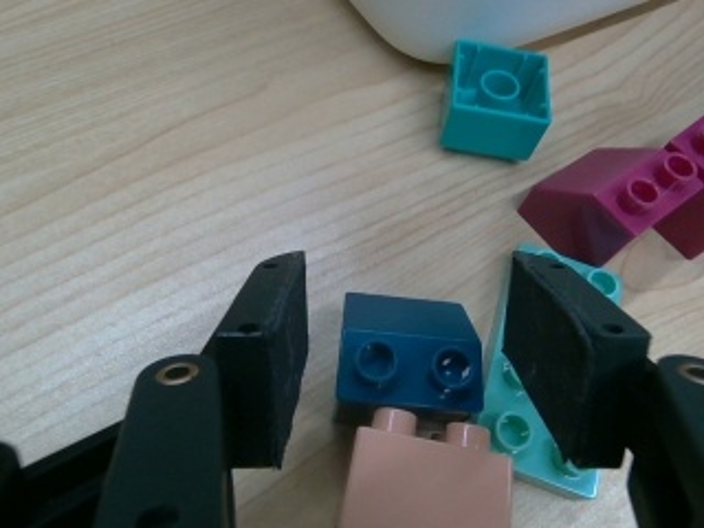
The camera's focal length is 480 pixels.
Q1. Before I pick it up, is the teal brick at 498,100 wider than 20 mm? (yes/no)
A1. Yes.

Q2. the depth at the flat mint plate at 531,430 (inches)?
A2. 4.5

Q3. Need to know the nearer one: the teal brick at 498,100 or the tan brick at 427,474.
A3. tan brick

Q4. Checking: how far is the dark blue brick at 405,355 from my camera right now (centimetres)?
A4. 10.5

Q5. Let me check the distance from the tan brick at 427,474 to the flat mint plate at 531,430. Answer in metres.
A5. 0.037

